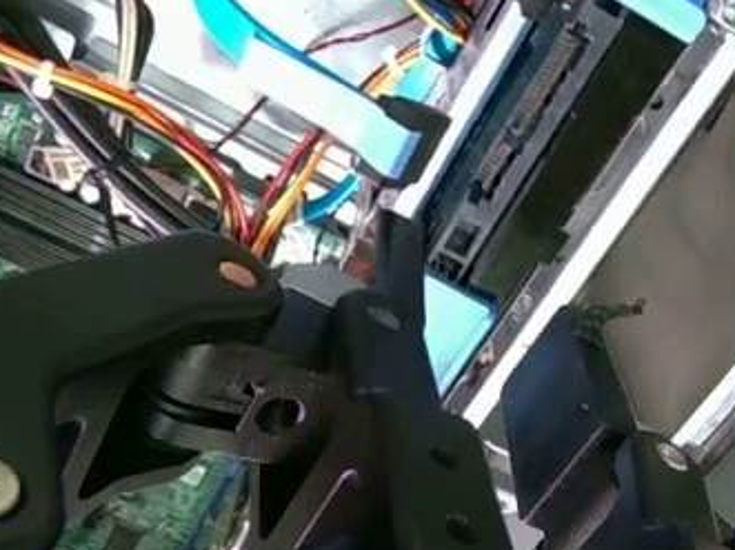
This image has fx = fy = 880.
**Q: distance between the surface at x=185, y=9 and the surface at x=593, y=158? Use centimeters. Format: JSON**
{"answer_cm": 19.2}

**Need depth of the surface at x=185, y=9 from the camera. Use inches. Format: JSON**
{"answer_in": 12.7}

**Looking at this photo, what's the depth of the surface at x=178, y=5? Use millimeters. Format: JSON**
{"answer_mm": 323}

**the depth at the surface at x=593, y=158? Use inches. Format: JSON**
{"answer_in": 7.2}

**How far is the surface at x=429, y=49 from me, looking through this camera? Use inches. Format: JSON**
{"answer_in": 9.4}

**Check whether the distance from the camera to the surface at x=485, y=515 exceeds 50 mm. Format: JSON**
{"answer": true}

